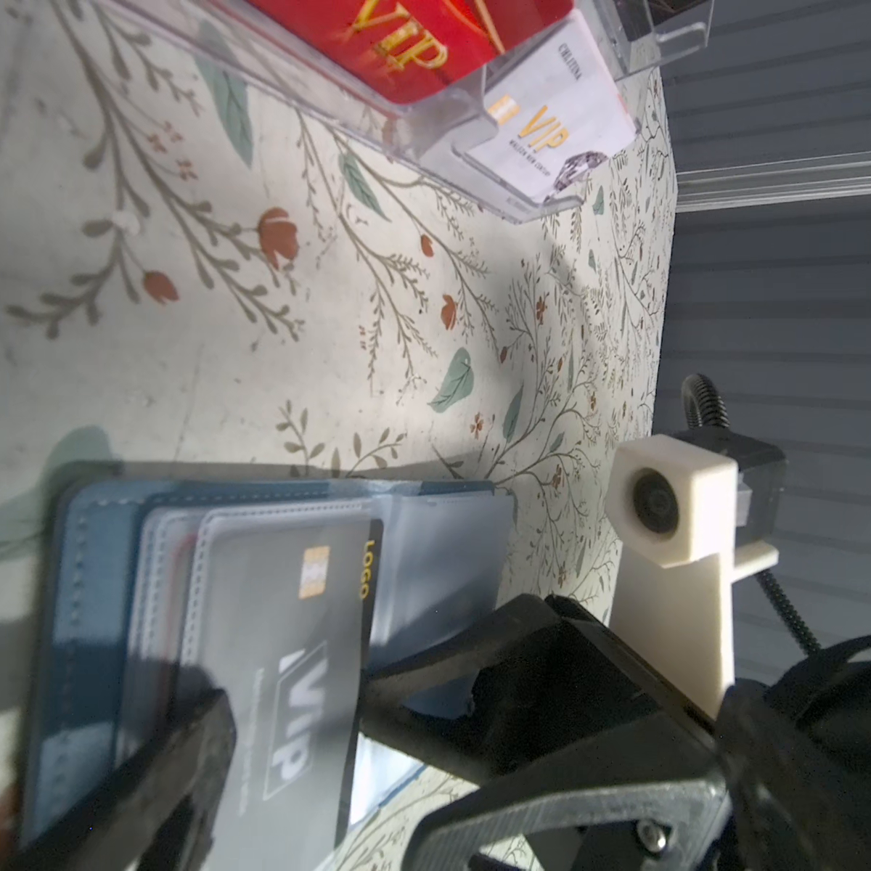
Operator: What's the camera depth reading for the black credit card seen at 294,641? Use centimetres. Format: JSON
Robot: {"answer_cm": 11.3}
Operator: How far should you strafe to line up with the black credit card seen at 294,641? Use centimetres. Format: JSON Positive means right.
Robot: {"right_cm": -4.0}
